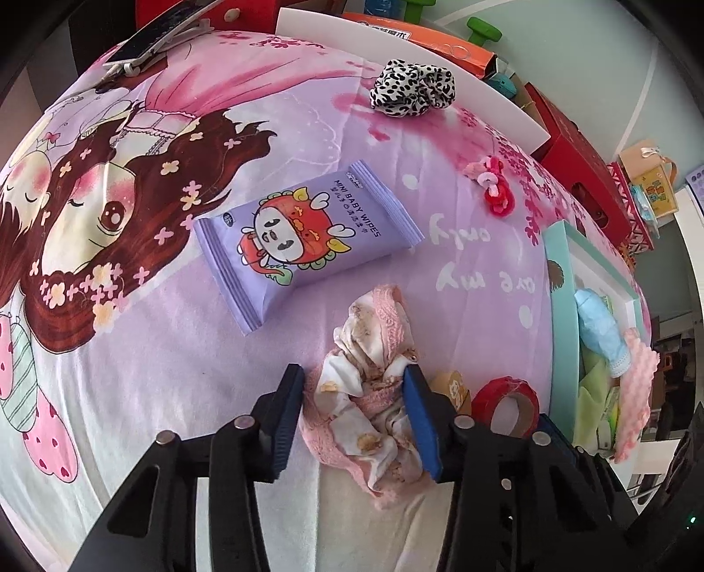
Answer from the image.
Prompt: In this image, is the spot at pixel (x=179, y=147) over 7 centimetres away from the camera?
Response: yes

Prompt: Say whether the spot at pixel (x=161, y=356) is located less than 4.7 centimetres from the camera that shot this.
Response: no

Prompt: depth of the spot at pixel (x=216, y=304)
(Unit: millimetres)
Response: Roughly 119 millimetres.

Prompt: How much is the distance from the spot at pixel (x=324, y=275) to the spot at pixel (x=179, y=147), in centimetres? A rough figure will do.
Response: roughly 14 centimetres

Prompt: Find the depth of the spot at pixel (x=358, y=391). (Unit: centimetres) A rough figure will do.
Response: That's 11 centimetres.

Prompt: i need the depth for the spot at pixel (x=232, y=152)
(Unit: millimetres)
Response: That's 142 millimetres.

